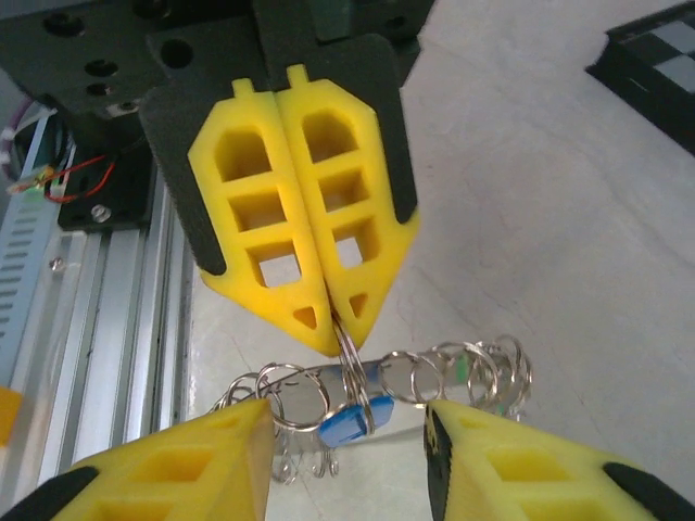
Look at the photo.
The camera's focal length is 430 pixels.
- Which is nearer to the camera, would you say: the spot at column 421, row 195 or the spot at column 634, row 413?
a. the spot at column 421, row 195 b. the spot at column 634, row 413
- b.
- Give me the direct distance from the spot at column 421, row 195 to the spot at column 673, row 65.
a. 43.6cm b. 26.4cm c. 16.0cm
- b.
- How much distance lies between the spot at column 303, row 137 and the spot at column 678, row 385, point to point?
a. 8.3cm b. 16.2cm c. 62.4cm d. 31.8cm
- d.
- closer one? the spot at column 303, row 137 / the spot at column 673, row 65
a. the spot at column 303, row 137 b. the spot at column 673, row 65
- a.
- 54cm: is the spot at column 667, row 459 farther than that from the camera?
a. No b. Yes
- a.
